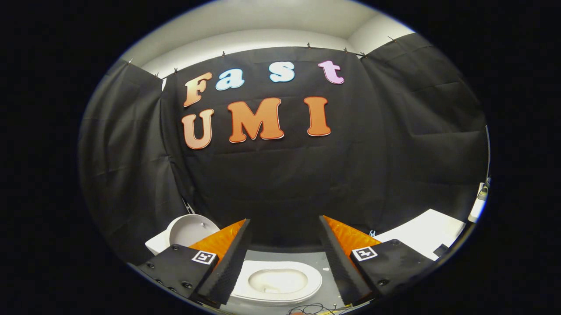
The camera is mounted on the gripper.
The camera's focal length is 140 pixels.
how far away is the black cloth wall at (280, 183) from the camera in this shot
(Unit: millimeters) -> That's 1037 mm.
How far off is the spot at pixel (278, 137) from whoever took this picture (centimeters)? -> It's roughly 98 cm from the lens.
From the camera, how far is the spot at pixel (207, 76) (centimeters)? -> It's roughly 89 cm from the lens.
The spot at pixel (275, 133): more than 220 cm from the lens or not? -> Nope
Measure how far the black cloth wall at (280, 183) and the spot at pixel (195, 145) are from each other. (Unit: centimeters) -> Looks like 79 cm.
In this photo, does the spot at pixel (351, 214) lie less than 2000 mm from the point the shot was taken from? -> Yep
